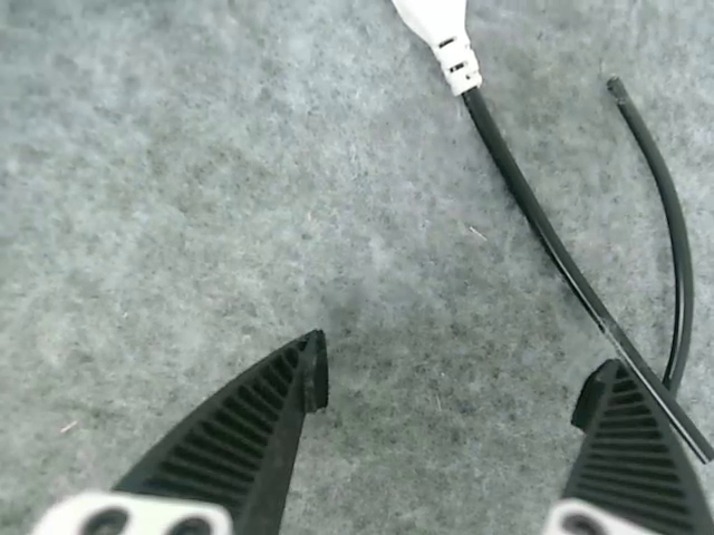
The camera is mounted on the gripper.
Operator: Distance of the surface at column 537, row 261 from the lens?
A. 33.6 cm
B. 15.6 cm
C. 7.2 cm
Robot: B
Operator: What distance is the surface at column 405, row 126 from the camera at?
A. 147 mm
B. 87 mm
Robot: A
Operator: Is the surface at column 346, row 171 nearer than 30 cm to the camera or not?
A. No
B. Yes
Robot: B
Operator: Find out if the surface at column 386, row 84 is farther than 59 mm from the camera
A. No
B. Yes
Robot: B
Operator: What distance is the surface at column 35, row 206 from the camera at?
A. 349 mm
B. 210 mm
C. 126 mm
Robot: C
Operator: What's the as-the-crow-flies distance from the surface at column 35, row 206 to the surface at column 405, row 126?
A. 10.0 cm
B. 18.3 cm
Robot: A
